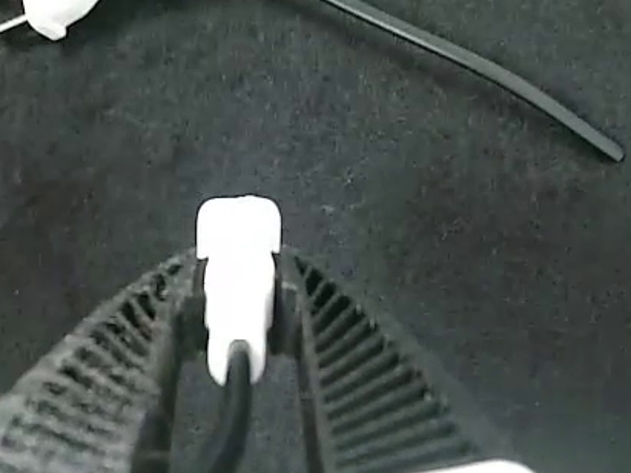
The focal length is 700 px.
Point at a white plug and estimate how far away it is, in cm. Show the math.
Position in the image: (238, 286)
Opposite edges: (203, 291), (275, 288)
Apparent size = √((275 - 203)² + (291 - 288)²) = 72 px
Real size ≈ 1.3 cm
Depth = focal length × real size / apparent size = 700 × 1.3 / 72 = 12.6 cm
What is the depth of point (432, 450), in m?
0.085
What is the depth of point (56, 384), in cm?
9.4
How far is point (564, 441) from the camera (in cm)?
17.8
